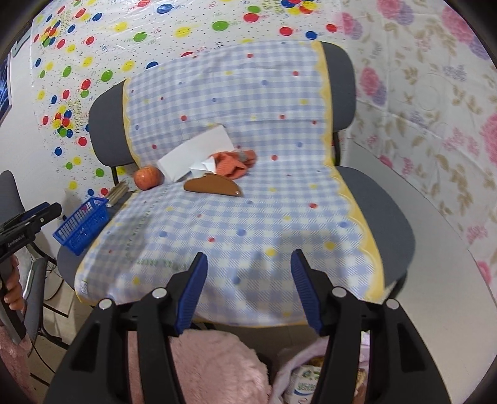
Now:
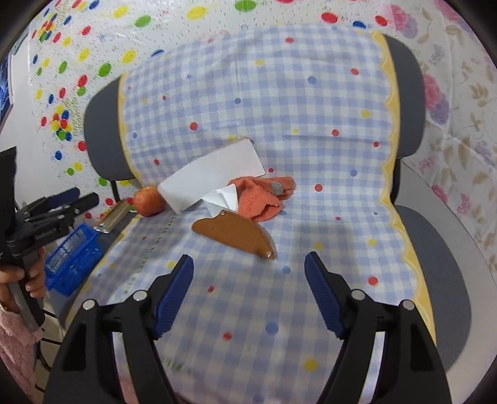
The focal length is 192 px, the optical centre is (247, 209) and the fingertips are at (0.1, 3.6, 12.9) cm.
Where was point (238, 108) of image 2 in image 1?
[214, 104]
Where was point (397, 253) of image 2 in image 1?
[333, 191]
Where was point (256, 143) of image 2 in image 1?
[227, 128]
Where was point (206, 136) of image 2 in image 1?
[192, 124]
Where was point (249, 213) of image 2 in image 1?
[223, 172]
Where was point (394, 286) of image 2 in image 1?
[331, 208]
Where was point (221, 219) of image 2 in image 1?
[204, 179]
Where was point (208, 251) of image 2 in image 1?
[196, 199]
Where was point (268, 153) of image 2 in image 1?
[235, 134]
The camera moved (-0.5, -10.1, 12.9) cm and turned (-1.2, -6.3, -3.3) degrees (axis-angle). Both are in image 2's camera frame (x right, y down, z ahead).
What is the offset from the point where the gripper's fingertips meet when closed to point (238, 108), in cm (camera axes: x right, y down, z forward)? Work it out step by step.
Same point in image 1: (214, 104)
Lens distortion: too large to triangulate
Estimated depth ≈ 29.4 cm
Right of the camera ≈ -1.6 cm
Down from the camera ≈ -17.2 cm
Offset = (right, down, depth) − fingertips = (-1.6, -17.2, 29.4) − (0.1, 3.6, 12.9) = (-1.7, -20.8, 16.5) cm
Would the fingertips close on that exact spot? no
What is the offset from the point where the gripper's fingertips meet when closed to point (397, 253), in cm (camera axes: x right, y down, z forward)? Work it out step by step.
Same point in image 1: (333, 191)
Lens distortion: too large to triangulate
Estimated depth ≈ 21.9 cm
Right of the camera ≈ 22.5 cm
Down from the camera ≈ 6.6 cm
Offset = (right, down, depth) − fingertips = (22.5, 6.6, 21.9) − (0.1, 3.6, 12.9) = (22.4, 3.0, 9.0) cm
Would the fingertips close on that exact spot? no
